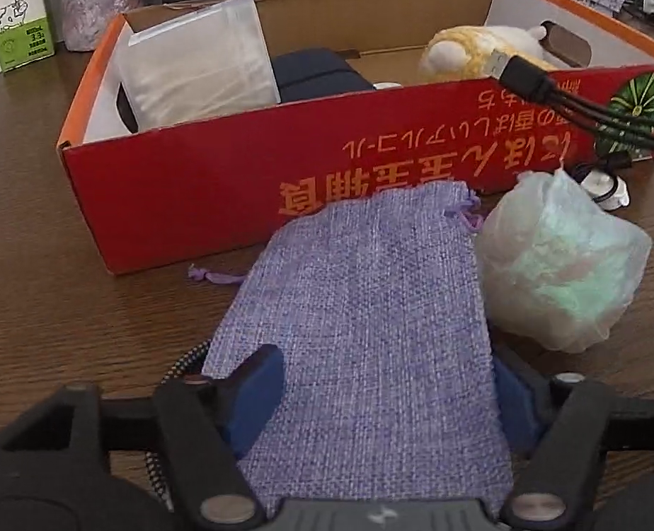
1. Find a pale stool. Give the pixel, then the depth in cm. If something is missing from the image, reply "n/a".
n/a
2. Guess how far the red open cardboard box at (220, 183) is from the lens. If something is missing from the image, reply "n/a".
22.0 cm
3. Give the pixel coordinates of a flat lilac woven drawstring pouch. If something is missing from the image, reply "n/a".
(376, 317)
